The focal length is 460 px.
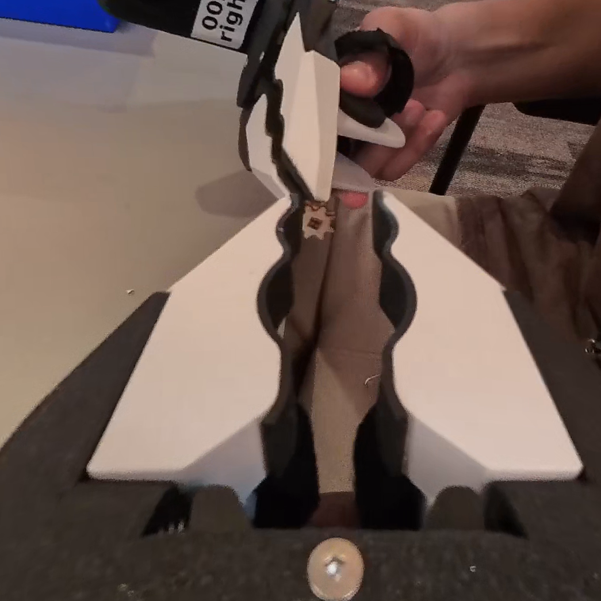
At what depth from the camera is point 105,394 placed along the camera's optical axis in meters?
0.079

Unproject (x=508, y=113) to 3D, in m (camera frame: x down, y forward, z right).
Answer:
(-0.693, 1.559, 0.763)

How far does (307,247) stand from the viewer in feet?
1.008

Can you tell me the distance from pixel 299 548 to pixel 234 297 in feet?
0.169

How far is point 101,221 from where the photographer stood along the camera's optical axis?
295 millimetres

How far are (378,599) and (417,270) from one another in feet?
0.210

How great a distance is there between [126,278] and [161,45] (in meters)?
0.256

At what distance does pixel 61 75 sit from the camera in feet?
1.211

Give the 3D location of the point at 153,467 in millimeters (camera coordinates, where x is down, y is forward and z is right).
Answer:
(22, 69, -20)

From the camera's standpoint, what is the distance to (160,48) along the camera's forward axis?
0.405 meters

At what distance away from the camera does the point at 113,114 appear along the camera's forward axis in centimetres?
35.0

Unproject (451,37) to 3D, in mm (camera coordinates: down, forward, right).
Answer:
(-172, 275, 99)

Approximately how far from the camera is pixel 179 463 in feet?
0.226

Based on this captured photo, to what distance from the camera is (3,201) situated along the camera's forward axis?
0.296 metres

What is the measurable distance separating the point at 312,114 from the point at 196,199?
0.166 meters

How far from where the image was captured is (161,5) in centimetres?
22.8
